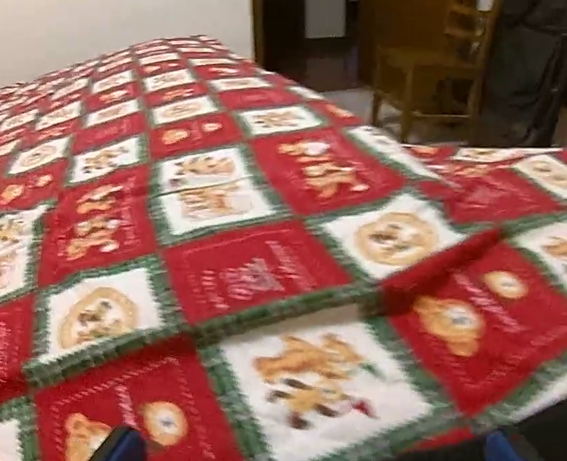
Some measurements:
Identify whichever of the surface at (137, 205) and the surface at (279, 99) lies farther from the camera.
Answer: surface at (279, 99)
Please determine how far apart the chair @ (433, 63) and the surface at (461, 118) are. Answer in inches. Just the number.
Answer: 13.0
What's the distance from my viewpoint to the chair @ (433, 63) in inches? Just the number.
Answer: 64.8
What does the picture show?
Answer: A red, white and green patchwork-patterned cloth with teddy bear designs is spread over a large surface in a room.
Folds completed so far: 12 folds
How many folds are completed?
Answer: 12 folds have been completed so far.
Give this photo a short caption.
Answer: Teddy bear patchwork cloth in a room
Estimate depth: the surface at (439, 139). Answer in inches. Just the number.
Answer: 72.8
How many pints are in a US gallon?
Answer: There are 8 US pints in a US gallon.
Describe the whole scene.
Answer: A large cloth with red and white squares, green borders and teddy bear pictures fills most of the view. Behind it are a pale wall and a wooden chair, with something dark at the right. Two blue-tipped dark shapes poke in at the bottom edge.
